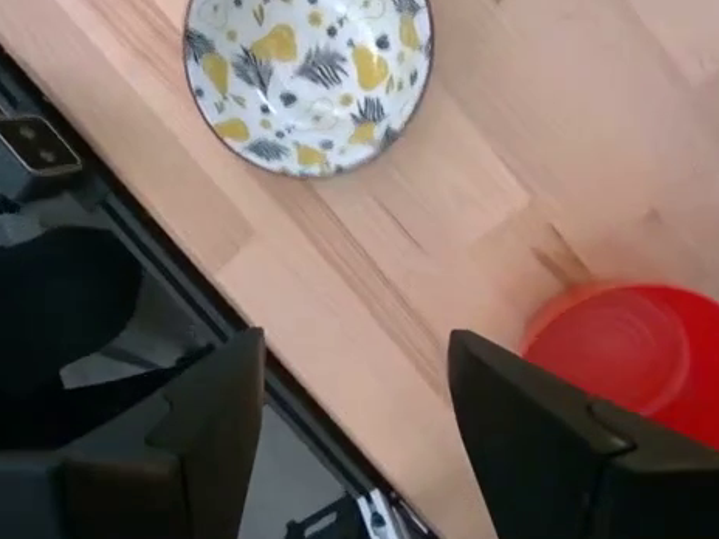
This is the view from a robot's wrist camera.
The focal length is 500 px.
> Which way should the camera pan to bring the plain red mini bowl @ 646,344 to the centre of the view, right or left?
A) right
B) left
A
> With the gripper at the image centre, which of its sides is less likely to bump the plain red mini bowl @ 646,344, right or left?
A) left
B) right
A
